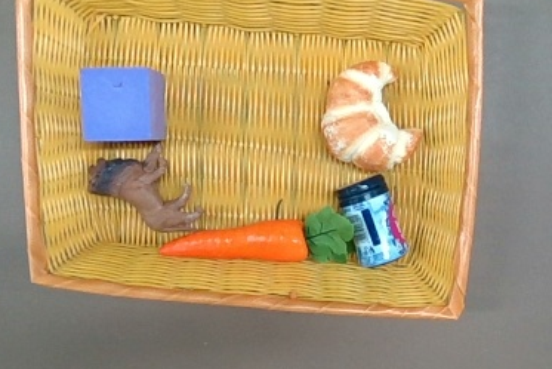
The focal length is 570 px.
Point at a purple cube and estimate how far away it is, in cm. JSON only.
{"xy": [123, 98], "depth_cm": 49.1}
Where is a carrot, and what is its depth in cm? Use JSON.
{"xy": [277, 239], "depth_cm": 54.0}
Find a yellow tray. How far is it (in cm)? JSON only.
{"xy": [247, 43], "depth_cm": 54.2}
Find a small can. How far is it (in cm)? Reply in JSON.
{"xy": [366, 205], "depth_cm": 52.0}
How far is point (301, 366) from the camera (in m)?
0.589
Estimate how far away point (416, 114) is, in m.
0.543
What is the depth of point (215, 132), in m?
0.556
